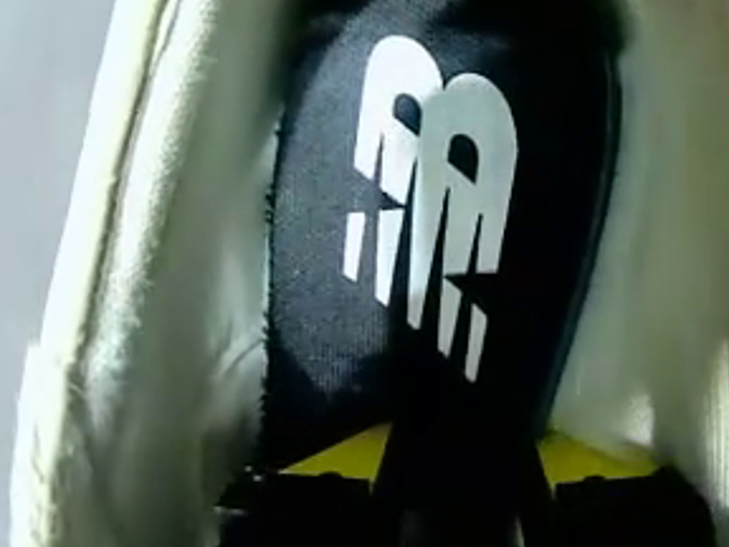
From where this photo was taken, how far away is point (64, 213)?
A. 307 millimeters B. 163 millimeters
B
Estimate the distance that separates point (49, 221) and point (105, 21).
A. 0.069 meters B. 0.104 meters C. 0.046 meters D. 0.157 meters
A
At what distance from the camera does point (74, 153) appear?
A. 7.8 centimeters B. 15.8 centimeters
B
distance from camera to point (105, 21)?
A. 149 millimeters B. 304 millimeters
A
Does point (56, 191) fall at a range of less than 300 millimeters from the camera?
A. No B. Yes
B
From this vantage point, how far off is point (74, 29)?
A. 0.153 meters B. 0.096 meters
A
